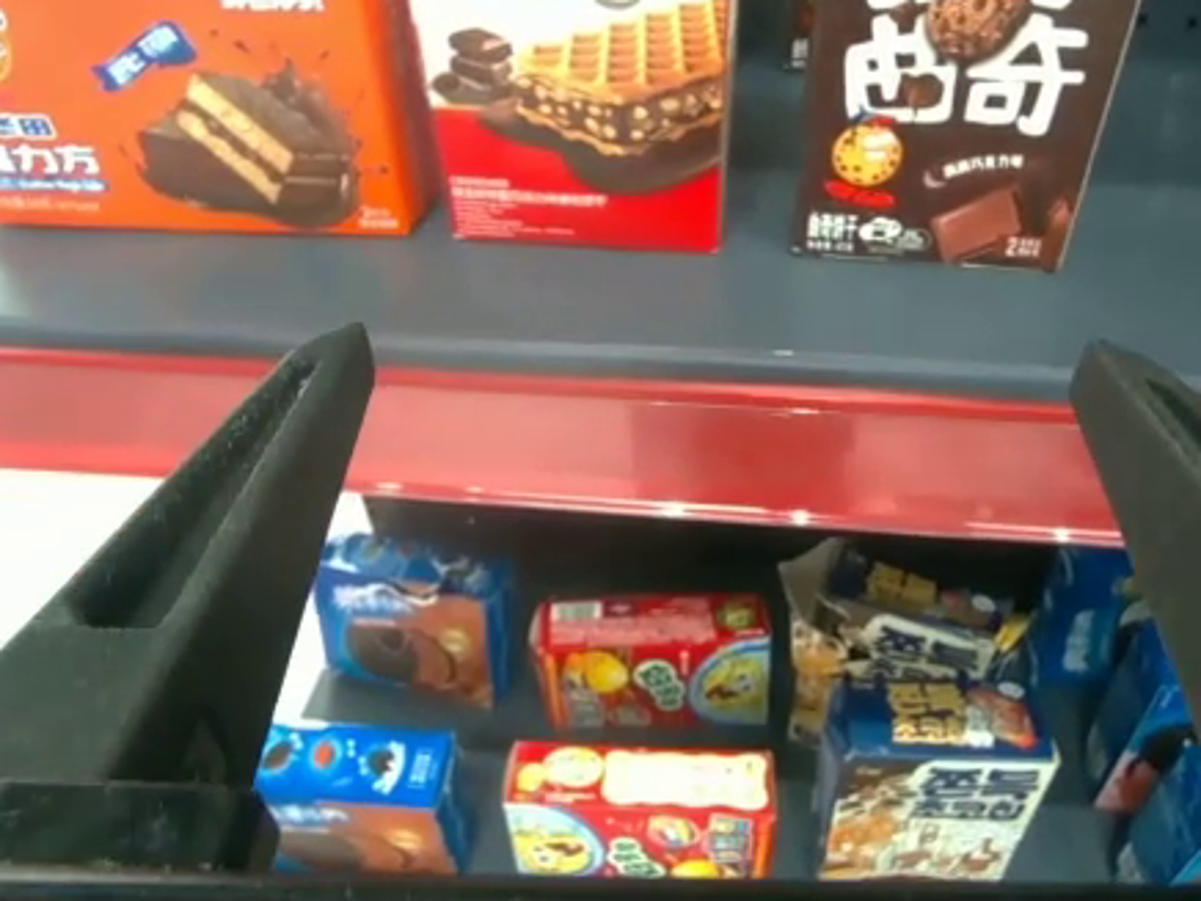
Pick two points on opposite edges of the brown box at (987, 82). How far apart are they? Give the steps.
Physical size ~ 9.0 cm
Endpoints: (809, 67), (1111, 93)
Apparent size = sqrt((1111 - 809)**2 + (93 - 67)**2) = 303 px
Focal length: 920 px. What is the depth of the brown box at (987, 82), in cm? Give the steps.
Depth = focal length * physical size / apparent size = 920 * 9.0 / 303 = 27.3 cm
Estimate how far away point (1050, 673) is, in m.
0.636
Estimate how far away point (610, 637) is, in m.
0.581
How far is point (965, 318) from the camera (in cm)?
29.1
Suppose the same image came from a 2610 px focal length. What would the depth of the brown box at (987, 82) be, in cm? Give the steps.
Depth = focal length * physical size / apparent size = 2610 * 9.0 / 303 = 77.5 cm
